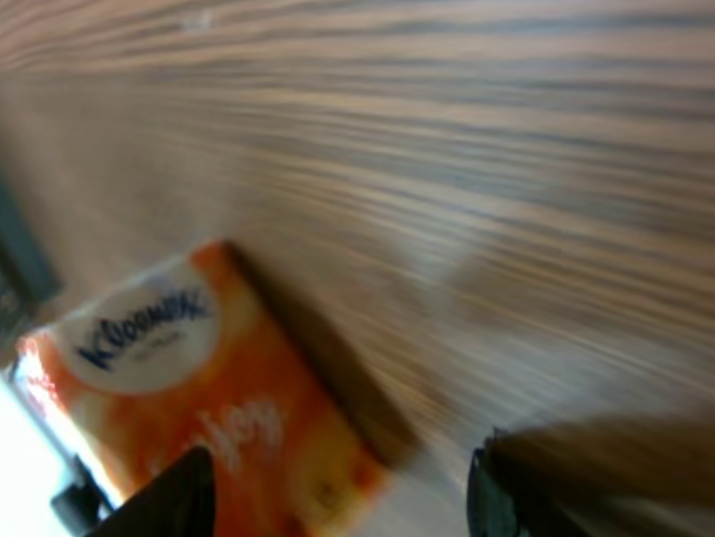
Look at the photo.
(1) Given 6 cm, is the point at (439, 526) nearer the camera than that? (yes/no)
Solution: No
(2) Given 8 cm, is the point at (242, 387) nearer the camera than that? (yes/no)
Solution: No
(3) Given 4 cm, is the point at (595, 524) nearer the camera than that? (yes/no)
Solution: No
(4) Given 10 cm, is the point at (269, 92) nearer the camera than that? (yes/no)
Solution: Yes
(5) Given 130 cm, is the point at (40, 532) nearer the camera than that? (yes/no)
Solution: No
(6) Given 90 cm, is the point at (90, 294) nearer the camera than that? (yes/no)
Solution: Yes
